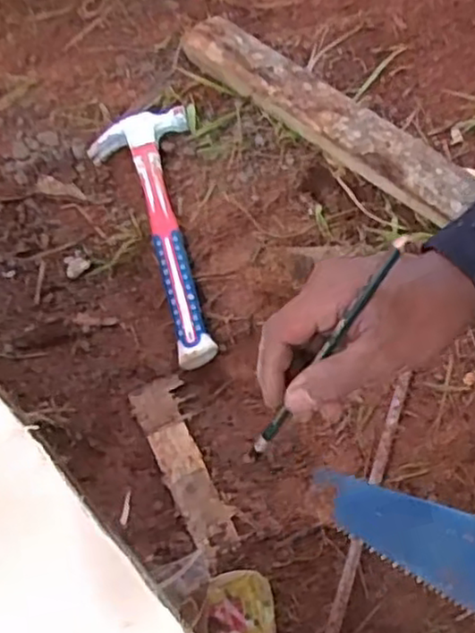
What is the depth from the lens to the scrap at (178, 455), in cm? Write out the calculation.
Opposite edges: (151, 382), (221, 553)
Real span across the line of sight ≈ 15.2 cm
Span in pixels = √((221 − 151)² + (553 − 382)²) = 185 px
Focal length ≈ 680 px
Depth = focal length × real span ÷ span in pixels = 680 × 15.2 ÷ 185 = 55.9 cm
